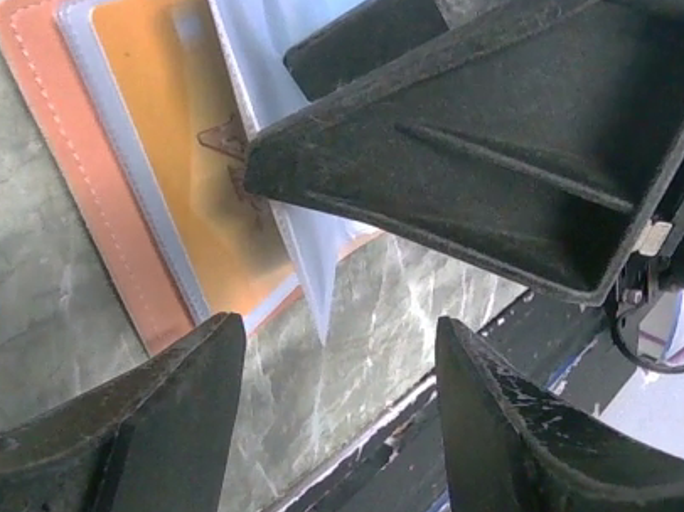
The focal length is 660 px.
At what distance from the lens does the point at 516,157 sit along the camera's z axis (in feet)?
0.429

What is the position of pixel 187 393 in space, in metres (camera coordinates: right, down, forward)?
(-0.023, 0.021, 0.102)

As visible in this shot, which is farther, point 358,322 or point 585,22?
point 358,322

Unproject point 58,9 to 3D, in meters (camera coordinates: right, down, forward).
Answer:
(-0.063, -0.055, 0.147)

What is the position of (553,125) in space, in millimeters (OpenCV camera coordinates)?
(42, -26, 130)

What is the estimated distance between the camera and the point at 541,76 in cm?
12.5

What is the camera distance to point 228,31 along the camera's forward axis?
174 mm

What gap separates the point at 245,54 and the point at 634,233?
11.0 cm

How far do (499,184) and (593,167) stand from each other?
1.9 cm

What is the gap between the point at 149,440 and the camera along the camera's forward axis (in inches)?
3.31

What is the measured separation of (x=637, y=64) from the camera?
0.121 meters

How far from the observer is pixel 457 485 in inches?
4.35

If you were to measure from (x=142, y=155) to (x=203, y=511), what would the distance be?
0.301 feet

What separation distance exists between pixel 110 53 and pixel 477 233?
0.095m

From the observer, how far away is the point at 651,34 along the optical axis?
4.62 inches

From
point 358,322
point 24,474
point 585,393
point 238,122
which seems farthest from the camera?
point 585,393

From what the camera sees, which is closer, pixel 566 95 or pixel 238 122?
pixel 566 95

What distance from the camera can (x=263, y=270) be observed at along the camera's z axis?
0.201 meters

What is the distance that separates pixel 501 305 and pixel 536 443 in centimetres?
24.1

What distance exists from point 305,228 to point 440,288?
0.097 m

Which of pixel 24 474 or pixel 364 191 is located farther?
pixel 364 191

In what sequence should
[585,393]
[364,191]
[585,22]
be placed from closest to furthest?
1. [585,22]
2. [364,191]
3. [585,393]

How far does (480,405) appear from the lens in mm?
94
